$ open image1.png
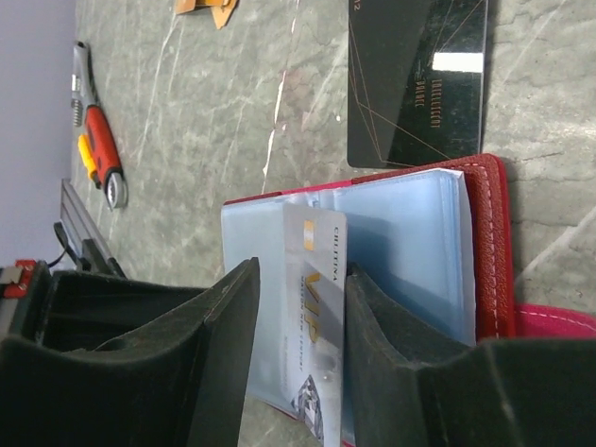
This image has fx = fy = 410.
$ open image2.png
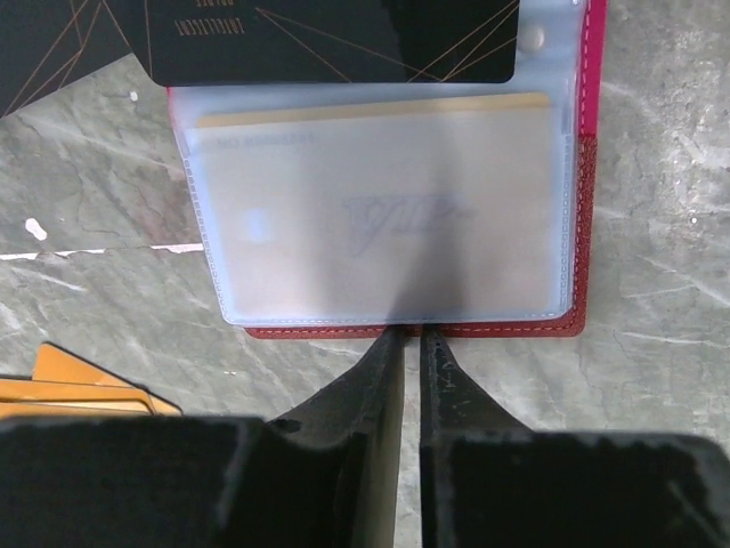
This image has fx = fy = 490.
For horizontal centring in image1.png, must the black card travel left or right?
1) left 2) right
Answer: 1) left
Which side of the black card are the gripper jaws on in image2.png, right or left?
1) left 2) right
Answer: 2) right
